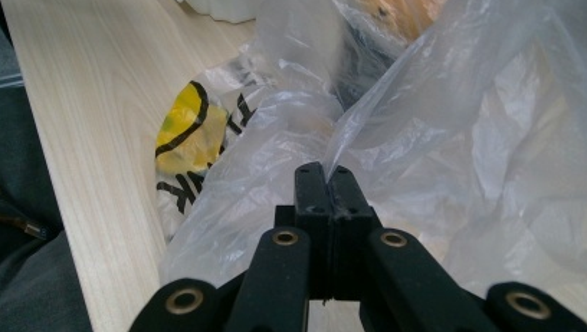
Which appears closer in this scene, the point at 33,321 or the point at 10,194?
the point at 33,321

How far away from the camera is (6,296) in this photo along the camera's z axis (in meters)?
0.26

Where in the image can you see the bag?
[488,135]

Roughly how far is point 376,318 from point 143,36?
1.129 feet

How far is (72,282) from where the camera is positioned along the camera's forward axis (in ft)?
0.88

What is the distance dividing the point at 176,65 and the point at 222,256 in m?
0.20

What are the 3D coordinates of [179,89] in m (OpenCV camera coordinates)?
(-0.104, -0.069, 0.280)

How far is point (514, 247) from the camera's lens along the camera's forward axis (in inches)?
8.38

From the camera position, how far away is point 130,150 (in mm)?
240

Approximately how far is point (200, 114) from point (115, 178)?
7.7 centimetres

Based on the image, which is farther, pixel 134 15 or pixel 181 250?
pixel 134 15

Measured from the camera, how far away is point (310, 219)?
78 millimetres

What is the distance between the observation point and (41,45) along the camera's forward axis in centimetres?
29.4

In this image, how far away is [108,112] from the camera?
0.845 feet

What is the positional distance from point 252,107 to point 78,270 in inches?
6.70

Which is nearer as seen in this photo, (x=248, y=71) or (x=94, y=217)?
(x=94, y=217)

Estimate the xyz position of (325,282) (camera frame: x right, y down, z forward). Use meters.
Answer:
(0.008, 0.030, 0.080)

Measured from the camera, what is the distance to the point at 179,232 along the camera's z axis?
0.20 m
